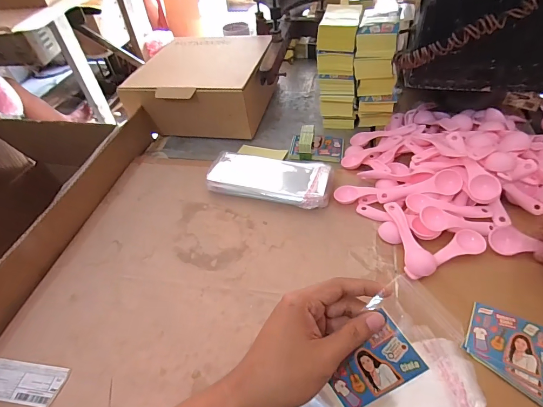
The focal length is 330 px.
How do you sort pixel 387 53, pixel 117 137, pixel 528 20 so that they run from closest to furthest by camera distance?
pixel 528 20, pixel 387 53, pixel 117 137

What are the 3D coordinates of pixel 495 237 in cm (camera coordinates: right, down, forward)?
(28.8, 4.3, 41.9)

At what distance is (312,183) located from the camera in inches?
19.54

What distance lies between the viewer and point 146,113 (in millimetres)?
668

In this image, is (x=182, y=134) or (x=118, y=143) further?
(x=182, y=134)

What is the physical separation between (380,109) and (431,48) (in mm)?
146

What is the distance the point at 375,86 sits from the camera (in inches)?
22.55

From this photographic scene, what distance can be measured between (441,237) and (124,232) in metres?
0.452

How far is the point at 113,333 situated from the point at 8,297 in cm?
14.2

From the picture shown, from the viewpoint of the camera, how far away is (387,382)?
0.939 feet

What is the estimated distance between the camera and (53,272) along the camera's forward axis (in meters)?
0.466

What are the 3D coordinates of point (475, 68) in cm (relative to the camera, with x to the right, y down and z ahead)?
(30.1, -19.9, 48.3)

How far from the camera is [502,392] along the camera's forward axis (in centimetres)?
31.3

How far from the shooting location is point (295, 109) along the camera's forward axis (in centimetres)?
72.0

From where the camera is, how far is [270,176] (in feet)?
1.709

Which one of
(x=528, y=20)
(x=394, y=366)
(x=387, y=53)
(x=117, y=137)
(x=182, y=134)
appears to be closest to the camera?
(x=394, y=366)

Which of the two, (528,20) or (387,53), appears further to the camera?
(387,53)

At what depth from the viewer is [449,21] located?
0.442 metres

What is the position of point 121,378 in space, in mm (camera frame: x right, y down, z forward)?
(-163, 190, 360)

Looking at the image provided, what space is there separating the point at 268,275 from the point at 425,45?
0.390 meters

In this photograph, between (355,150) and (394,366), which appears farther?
(355,150)

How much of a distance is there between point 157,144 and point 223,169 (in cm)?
20.4

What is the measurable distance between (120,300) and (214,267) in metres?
0.125
